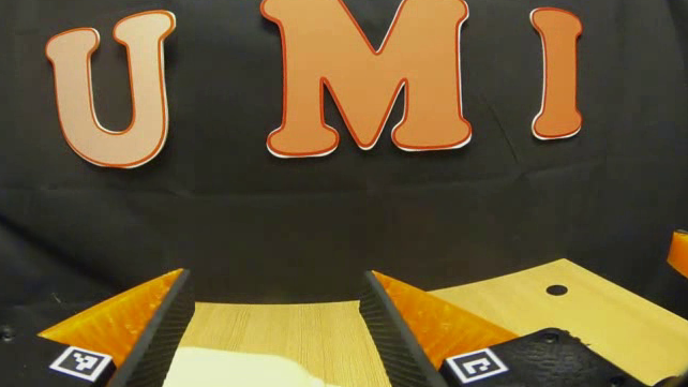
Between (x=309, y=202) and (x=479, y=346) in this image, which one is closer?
(x=479, y=346)

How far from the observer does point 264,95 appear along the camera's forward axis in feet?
1.774

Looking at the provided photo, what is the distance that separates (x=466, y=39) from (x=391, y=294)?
562mm

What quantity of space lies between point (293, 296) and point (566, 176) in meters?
0.630

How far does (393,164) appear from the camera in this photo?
609mm

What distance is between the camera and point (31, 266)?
59.0cm

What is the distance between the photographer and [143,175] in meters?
0.584

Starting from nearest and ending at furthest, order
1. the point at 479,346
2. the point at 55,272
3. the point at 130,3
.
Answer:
the point at 479,346, the point at 130,3, the point at 55,272

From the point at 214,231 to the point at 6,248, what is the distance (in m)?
0.616

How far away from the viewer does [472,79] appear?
0.559 meters

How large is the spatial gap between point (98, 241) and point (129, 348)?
2.348ft

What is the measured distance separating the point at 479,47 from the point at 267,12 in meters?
0.383

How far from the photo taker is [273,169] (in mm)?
598

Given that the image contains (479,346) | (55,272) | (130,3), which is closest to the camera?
(479,346)

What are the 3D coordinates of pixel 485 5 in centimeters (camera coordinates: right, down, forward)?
(27.9, -36.1, 49.8)

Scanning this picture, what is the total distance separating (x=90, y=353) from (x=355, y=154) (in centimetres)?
55.4

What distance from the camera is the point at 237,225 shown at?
2.088 ft

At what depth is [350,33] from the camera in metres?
0.510

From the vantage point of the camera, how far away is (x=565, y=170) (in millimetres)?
590

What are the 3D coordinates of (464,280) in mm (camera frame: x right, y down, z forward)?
(275, 227, 722)

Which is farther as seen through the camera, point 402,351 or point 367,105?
point 367,105

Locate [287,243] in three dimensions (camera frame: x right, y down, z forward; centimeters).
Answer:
(-10.6, 11.3, 65.7)
